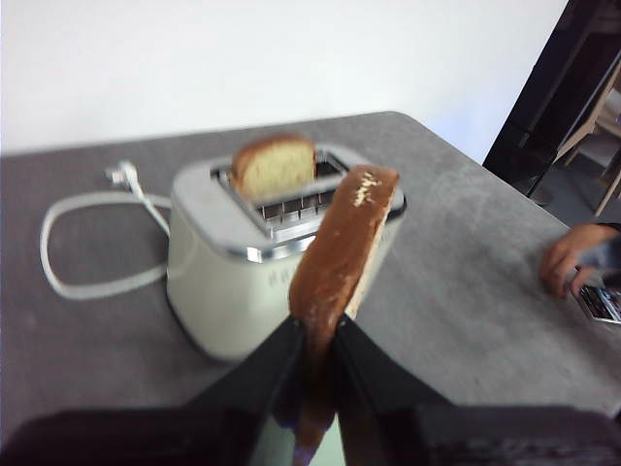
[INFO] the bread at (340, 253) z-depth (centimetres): 12
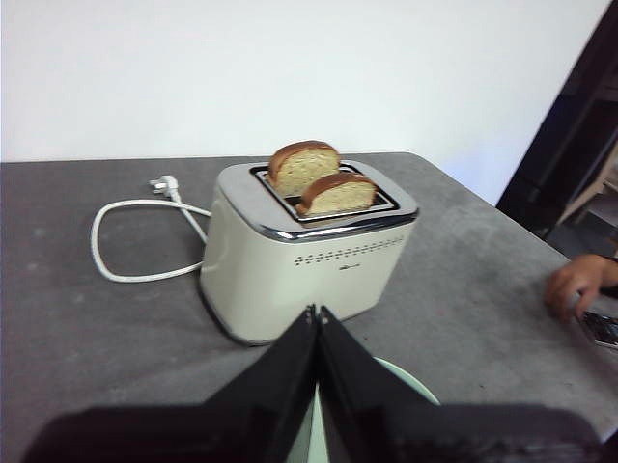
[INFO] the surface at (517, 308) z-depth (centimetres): 76
